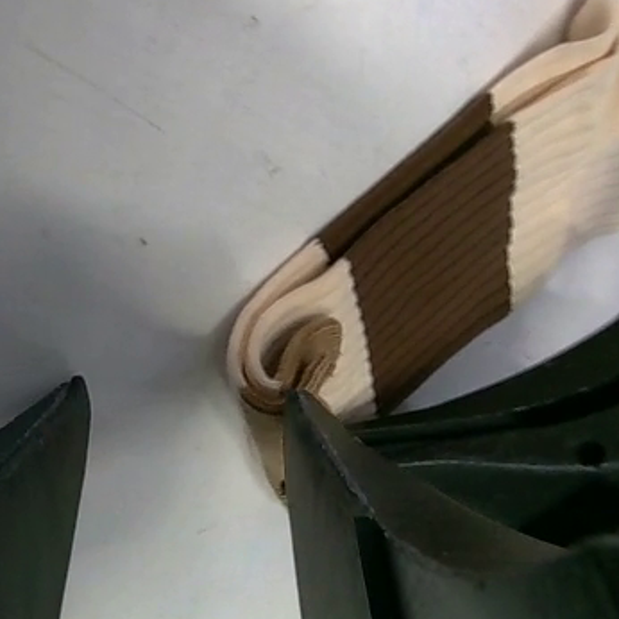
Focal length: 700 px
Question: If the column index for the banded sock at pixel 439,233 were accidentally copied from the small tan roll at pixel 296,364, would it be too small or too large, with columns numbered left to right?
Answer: too small

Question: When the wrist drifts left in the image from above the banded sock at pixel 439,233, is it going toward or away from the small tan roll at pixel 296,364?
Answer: toward

